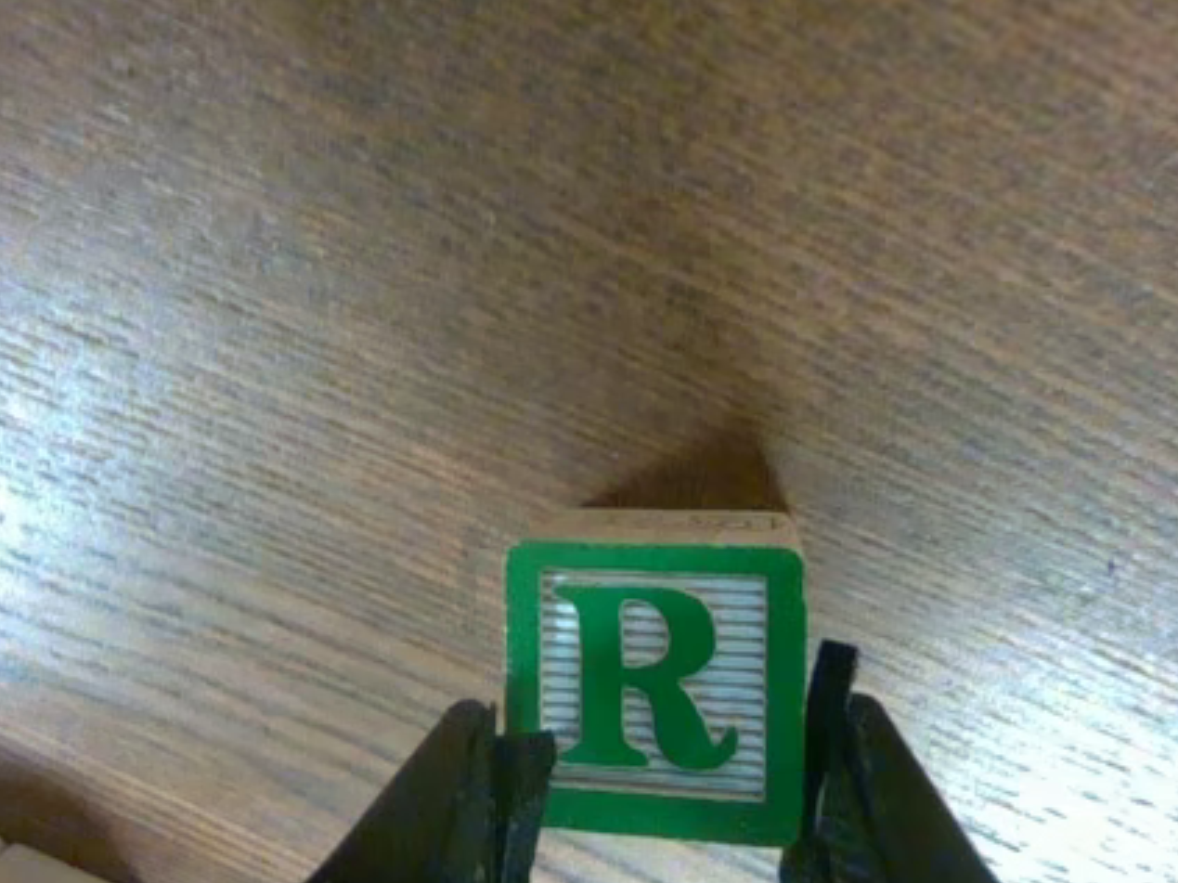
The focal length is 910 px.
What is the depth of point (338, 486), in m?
0.126
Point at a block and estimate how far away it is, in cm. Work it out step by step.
Position in the image: (653, 591)
Endpoints: (508, 678), (803, 678)
Span in pixels = 803 − 508 = 295 px
True span ≈ 3.0 cm
Distance = focal length × true span / span in pixels = 910 × 3.0 / 295 = 9.3 cm
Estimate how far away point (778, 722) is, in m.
0.088
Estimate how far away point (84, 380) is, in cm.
12.7
